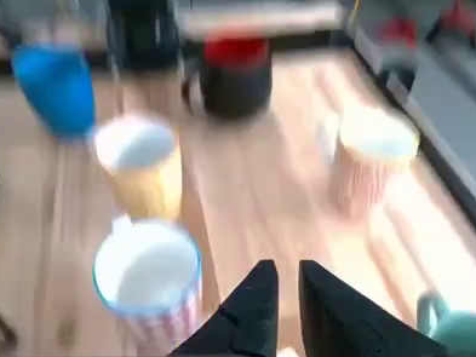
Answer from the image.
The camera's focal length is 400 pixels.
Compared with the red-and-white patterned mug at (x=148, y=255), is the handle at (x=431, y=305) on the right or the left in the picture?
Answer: right
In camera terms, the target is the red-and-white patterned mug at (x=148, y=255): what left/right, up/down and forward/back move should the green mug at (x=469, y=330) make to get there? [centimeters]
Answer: left: 26.5 cm, up: 5.7 cm and forward: 2.9 cm
